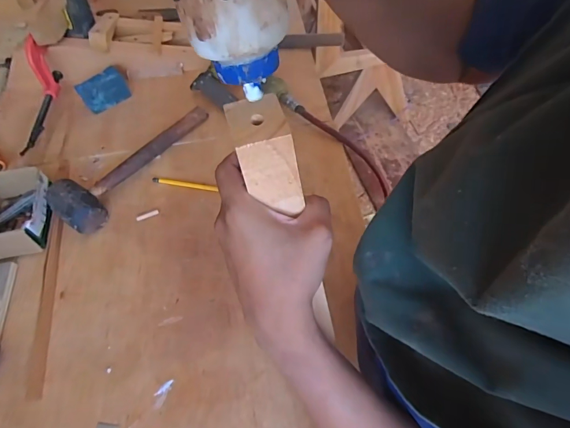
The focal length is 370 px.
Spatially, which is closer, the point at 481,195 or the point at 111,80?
the point at 481,195

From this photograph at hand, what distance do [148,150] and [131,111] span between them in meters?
0.15

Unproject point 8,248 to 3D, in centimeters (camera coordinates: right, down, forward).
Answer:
(-44.2, 5.5, 59.8)

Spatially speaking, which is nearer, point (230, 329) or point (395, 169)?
point (230, 329)

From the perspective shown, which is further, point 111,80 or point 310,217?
point 111,80

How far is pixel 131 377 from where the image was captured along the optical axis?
1.690 ft

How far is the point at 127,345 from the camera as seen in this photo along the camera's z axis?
541 millimetres

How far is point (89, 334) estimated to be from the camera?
1.800 ft

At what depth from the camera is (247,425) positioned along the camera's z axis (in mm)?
479

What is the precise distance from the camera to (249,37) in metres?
0.20

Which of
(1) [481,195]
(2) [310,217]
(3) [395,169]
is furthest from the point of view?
(3) [395,169]

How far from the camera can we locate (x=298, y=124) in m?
0.73

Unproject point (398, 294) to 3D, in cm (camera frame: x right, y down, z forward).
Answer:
(8.0, 5.6, 26.2)

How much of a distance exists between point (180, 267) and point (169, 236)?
2.49 inches

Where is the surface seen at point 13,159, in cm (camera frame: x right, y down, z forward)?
(-52.6, -10.6, 72.3)

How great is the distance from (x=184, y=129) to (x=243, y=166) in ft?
1.64

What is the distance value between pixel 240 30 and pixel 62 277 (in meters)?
0.55

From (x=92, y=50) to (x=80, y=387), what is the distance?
2.135 ft

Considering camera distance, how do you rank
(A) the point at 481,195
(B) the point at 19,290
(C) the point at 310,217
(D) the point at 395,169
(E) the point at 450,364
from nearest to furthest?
(A) the point at 481,195
(E) the point at 450,364
(C) the point at 310,217
(B) the point at 19,290
(D) the point at 395,169

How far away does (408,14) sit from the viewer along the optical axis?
29.2 centimetres

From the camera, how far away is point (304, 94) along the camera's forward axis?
763mm

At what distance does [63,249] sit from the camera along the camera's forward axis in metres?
0.61

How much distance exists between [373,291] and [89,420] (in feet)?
1.43
